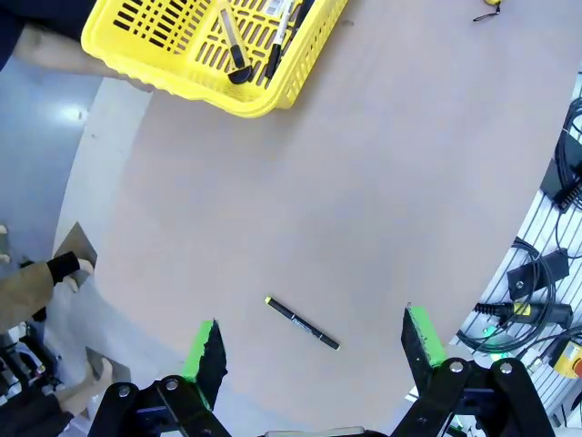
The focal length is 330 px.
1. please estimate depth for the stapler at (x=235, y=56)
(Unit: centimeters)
42.0 centimeters.
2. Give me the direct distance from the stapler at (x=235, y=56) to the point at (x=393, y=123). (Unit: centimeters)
23.7 centimeters.
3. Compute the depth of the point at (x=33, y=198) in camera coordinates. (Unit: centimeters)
172.3 centimeters.
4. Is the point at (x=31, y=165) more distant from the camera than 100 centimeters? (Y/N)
Y.
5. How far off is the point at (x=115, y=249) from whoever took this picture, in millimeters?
537 millimeters.
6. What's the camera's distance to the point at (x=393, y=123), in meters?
0.413 meters.
